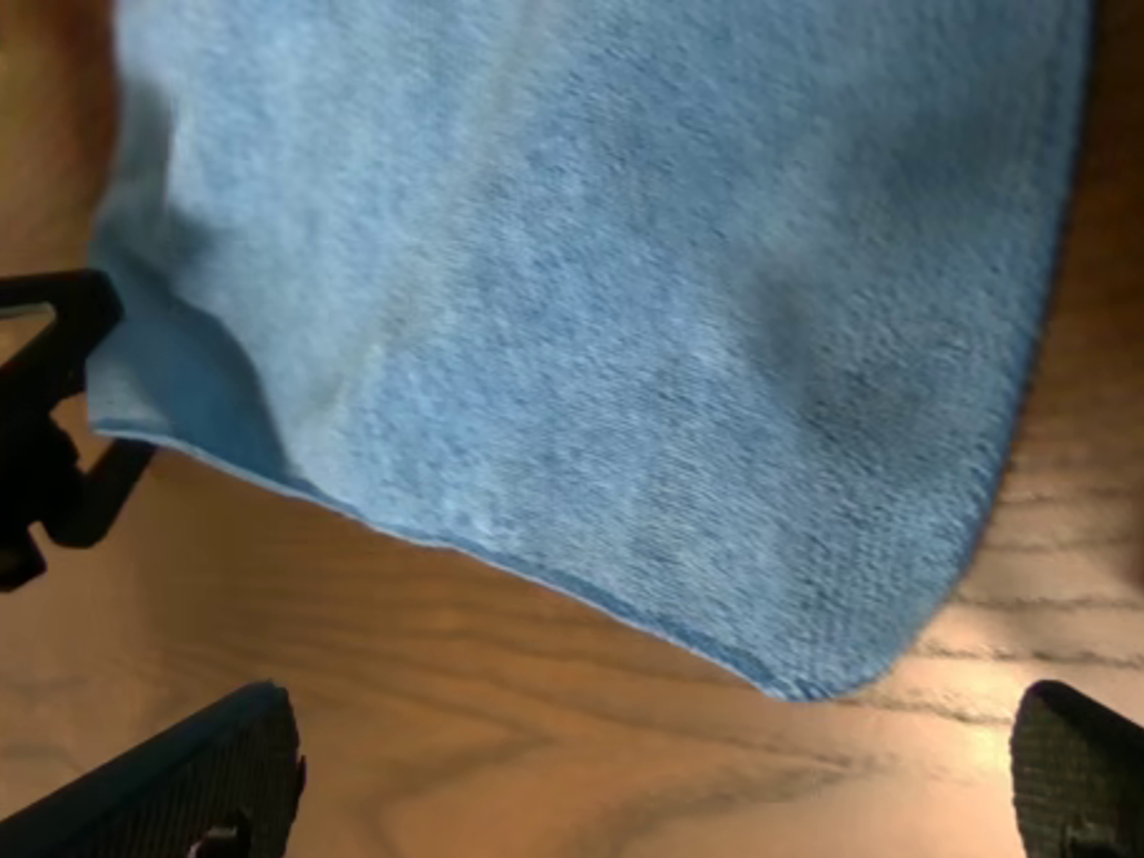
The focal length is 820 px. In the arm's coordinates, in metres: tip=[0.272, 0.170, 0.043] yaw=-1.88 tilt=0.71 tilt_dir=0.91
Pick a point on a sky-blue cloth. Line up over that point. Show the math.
Sky-blue cloth: pixel (580, 264)
Where the gripper would land: (852, 602)
Offset right in the picture ≈ -0.059 m
Offset up in the picture ≈ 0.056 m
Picture right, in the arm's axes = (cos(yaw), sin(yaw)) = (cos(-1.88), sin(-1.88)) = (-0.304, -0.953)
Picture up, in the arm's axes = (-sin(yaw), cos(yaw)) = (0.953, -0.304)
Move = offset right × picture right + offset up × picture up = -0.059 × (-0.304, -0.953) + 0.056 × (0.953, -0.304) = (0.071, 0.039) m
Target = tip + move = (0.272, 0.170) + (0.071, 0.039) = (0.343, 0.209) m
Length of the move = √(0.071² + 0.039²) = 0.081 m
Lined up before moving (within 0.02 m)? 0.081 ≥ 0.02, so no
